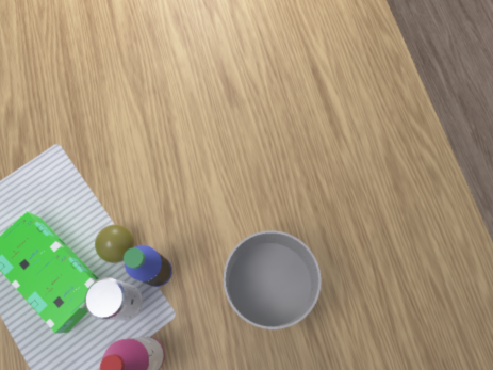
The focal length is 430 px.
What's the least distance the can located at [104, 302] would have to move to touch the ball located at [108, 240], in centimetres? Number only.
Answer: 3.7
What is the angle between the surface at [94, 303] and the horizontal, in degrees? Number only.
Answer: 0
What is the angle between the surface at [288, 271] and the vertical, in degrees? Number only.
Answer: 90
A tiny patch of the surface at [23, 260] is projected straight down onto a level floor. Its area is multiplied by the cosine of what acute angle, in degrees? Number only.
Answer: 0
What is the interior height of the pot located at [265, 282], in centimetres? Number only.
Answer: 9.4
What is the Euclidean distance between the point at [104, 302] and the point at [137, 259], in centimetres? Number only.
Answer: 10.2
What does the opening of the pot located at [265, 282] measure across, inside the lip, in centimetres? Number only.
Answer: 15.4
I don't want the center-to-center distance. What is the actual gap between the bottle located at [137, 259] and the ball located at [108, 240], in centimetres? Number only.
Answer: 2.4
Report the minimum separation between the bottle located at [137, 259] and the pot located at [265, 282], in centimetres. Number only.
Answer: 10.5
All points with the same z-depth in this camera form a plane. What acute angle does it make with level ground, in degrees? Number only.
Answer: 18
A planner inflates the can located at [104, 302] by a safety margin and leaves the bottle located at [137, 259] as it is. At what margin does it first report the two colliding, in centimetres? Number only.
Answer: 1.9
